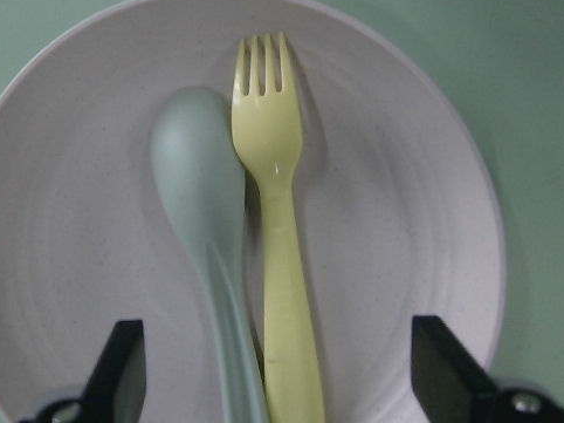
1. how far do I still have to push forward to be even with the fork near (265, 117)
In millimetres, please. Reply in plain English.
Along the tool axis, the fork near (265, 117) sits beyond the tool tip by 44 millimetres.
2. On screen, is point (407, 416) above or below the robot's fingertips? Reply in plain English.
In the photo, point (407, 416) is below the robot's fingertips.
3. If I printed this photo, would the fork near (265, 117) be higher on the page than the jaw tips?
Yep.
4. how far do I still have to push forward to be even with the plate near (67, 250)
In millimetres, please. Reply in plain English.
Along the tool axis, the plate near (67, 250) sits beyond the tool tip by 59 millimetres.
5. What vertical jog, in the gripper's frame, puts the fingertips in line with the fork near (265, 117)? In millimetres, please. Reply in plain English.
The up/down move of the end effector in its own frame that lines it up with the fork near (265, 117) is 63 millimetres up.
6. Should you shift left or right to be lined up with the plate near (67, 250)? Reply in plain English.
Relative to the end effector, the plate near (67, 250) falls on the left.
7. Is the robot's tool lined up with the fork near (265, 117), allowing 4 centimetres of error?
nope
